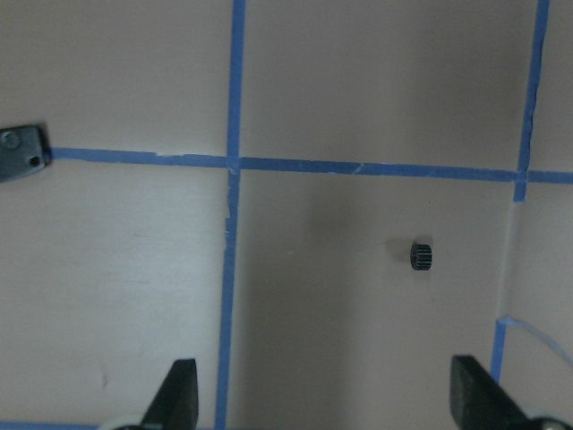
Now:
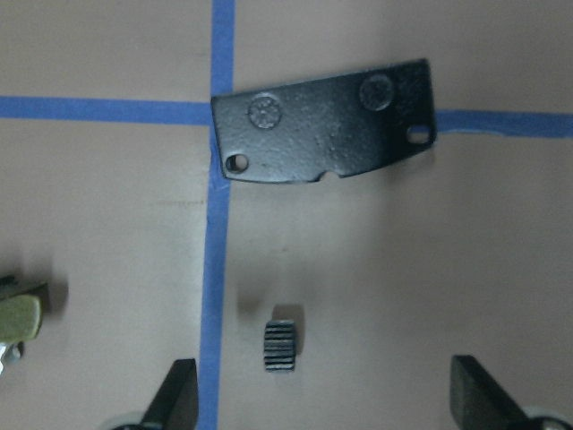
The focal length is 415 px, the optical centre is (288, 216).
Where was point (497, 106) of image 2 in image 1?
[82, 145]
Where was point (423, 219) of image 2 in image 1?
[52, 203]
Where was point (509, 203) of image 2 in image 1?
[94, 195]
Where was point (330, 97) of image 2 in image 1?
out of view
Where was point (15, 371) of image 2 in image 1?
out of view
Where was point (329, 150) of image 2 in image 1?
out of view
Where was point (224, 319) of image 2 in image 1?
out of view
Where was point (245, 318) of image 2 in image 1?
out of view
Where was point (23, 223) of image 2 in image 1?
out of view
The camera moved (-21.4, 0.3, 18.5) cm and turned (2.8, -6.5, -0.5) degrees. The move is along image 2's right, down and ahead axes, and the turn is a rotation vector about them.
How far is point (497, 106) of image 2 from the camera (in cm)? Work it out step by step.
Same point in image 1: (82, 145)
Lens distortion: small
Corrected for the turn = (82, 145) rotated by (-2.8, 6.5, 0.5) degrees = (139, 167)
Shift in x = 139 - 497 = -358 px
Pixels from centre = 139 - 288 = -149 px
Depth = (focal length * move right - pixels from centre * move ahead) / shift = (415 * (-21.4) - (-149) * 18.5) / (-358) = (-8881 - (-2756.5)) / (-358) = -6124.5 / (-358) = 17.1 cm
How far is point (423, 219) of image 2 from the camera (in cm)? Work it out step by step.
Same point in image 1: (52, 203)
Lens distortion: small
Corrected for the turn = (52, 203) rotated by (-2.8, 6.5, 0.5) degrees = (111, 222)
Shift in x = 111 - 423 = -312 px
Pixels from centre = 111 - 288 = -177 px
Depth = (focal length * move right - pixels from centre * move ahead) / shift = (415 * (-21.4) - (-177) * 18.5) / (-312) = (-8881 - (-3274.5)) / (-312) = -5606.5 / (-312) = 18.0 cm
